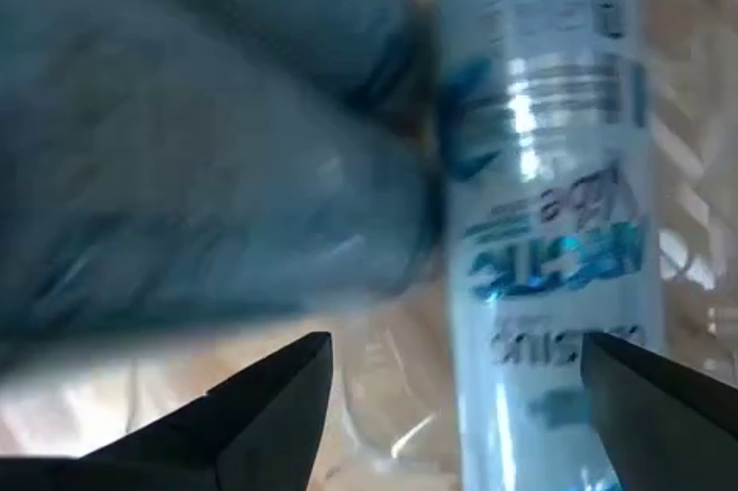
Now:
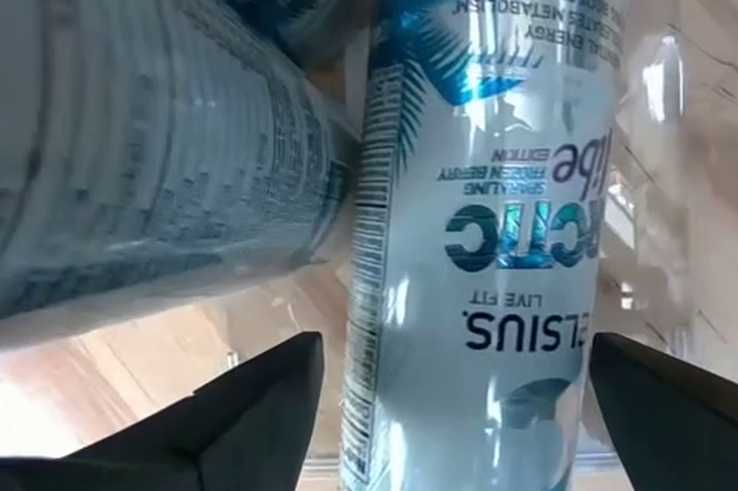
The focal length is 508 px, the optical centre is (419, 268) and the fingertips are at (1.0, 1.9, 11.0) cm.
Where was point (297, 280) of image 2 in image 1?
[406, 316]
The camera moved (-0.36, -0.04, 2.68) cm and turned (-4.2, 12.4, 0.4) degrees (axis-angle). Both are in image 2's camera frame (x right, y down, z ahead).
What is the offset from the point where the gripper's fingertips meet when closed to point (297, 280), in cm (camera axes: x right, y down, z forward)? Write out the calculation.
In image 1: (406, 316)
Lens distortion: small
Corrected for the turn = (406, 316) rotated by (4.2, -12.4, -0.4) degrees = (294, 280)
Shift in x = 294 − 297 = -3 px, too small to triangulate
Depth by eye ≈ 15.0 cm
Right of the camera = (x − centre x) × depth / focal length = (297 − 419) × 15.0 / 508 = -3.6 cm
Down from the camera = (y − centre y) × depth / focal length = (280 − 268) × 15.0 / 508 = 0.4 cm
Offset = (right, down, depth) − fingertips = (-3.6, 0.4, 15.0) − (1.0, 1.9, 11.0) = (-4.6, -1.5, 4.0) cm
Between the fingers? no
